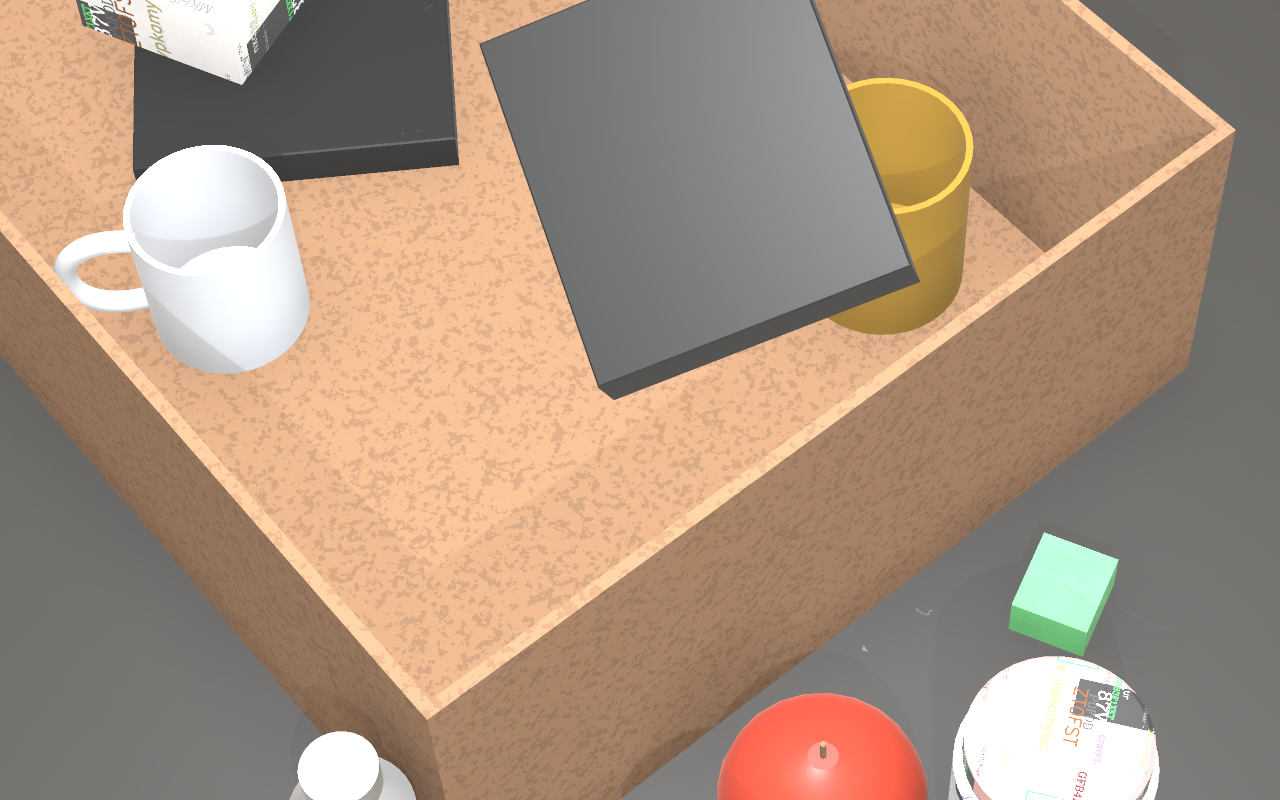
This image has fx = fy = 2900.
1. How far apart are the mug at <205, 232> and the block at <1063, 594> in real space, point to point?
0.42 m.
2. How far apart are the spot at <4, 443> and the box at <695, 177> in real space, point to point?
0.34 m.
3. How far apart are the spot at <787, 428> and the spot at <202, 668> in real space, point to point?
0.27 m.
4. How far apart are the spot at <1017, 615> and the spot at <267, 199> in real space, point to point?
0.38 m.
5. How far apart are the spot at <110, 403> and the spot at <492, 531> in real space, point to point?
0.18 m.
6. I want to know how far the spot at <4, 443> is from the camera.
1.29 m.
